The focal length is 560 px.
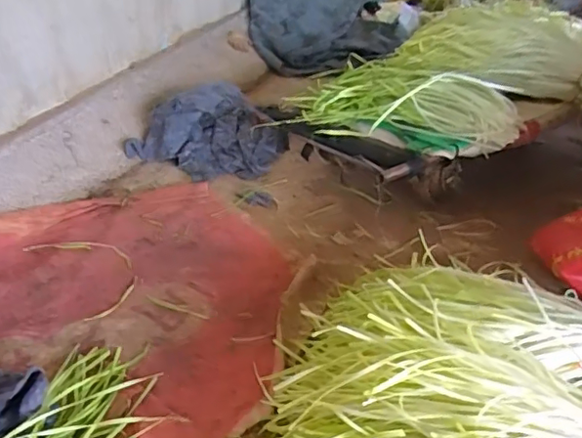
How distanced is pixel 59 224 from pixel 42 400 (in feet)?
2.171

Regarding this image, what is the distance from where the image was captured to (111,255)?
1346 millimetres

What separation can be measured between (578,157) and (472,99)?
0.539m

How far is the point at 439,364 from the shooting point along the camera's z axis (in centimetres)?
81.3

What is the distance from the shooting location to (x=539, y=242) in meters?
1.362

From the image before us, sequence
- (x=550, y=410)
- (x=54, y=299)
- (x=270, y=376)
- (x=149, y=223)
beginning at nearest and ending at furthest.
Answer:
(x=550, y=410) < (x=270, y=376) < (x=54, y=299) < (x=149, y=223)

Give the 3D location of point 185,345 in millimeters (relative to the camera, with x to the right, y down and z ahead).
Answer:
(-213, 254, 1090)

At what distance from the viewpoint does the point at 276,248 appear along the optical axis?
4.544 ft

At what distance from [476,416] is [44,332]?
0.820 metres

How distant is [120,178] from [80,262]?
0.417 m

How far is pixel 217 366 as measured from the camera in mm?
1053

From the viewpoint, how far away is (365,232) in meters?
1.439

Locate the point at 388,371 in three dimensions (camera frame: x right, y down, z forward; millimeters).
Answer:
(138, 221, 819)

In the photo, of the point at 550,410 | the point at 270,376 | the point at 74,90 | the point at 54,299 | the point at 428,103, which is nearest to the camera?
the point at 550,410

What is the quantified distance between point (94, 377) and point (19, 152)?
0.880 metres

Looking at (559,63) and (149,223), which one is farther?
(559,63)

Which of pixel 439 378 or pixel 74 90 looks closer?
pixel 439 378

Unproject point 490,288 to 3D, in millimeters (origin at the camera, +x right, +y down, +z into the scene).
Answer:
(327, 119, 979)

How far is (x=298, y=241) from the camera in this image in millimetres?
1445

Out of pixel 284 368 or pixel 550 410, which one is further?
pixel 284 368

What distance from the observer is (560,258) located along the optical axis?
3.982 ft

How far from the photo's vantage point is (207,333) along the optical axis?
1.117m

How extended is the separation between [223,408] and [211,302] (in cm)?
28.3
